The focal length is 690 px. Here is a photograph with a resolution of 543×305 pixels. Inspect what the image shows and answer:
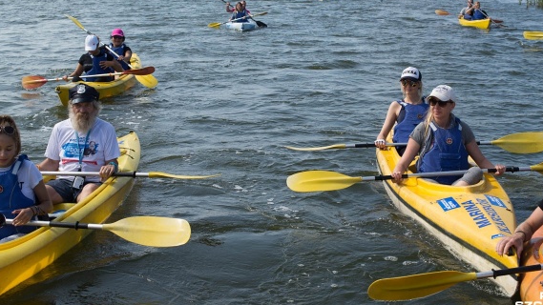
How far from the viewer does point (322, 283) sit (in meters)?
5.23

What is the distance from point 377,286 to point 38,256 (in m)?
2.49

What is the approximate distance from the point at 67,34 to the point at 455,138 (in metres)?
16.9

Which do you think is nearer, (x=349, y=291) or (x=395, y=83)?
(x=349, y=291)

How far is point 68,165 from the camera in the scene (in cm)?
600

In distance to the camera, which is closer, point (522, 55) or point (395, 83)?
point (395, 83)

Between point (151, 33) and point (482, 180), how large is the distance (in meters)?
16.1

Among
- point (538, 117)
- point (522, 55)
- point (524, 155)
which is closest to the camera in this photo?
point (524, 155)

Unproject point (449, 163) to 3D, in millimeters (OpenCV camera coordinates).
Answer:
(1559, 96, 5996)

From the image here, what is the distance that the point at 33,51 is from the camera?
683 inches

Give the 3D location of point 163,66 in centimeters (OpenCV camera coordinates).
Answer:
(-235, -188, 1504)

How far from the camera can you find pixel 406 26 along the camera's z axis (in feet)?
73.3

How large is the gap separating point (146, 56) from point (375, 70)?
5.52 m

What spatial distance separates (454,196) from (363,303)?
1.36 m

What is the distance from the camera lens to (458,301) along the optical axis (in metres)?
4.84

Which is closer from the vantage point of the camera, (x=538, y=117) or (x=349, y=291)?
(x=349, y=291)

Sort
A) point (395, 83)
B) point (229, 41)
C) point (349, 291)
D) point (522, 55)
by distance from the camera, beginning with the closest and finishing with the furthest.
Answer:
point (349, 291)
point (395, 83)
point (522, 55)
point (229, 41)

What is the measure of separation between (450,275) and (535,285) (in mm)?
550

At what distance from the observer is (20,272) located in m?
4.89

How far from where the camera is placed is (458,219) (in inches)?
212

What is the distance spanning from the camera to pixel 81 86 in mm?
5744

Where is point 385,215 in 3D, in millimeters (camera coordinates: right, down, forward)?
(1077, 602, 6524)

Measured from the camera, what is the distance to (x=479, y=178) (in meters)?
5.86
